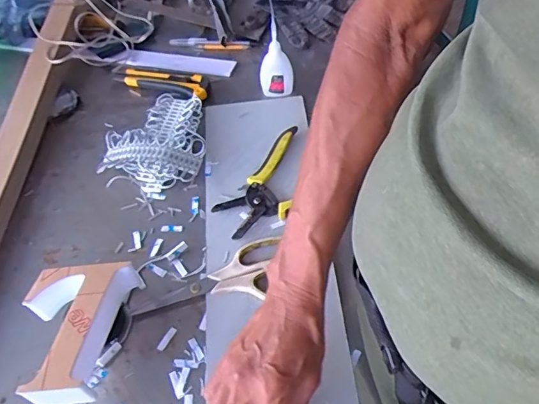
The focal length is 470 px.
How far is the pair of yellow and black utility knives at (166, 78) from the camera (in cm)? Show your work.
Edges: (123, 73), (207, 88)
True size ~ 12.5 cm
Apparent size = sqrt((207 - 123)**2 + (88 - 73)**2) = 85 px
Depth = focal length * true size / apparent size = 470 * 12.5 / 85 = 69.1 cm
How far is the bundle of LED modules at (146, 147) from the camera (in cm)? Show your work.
Edges: (105, 142), (204, 142)
True size ~ 13.1 cm
Apparent size = 204 - 105 = 99 px
Depth = focal length * true size / apparent size = 470 * 13.1 / 99 = 62.2 cm
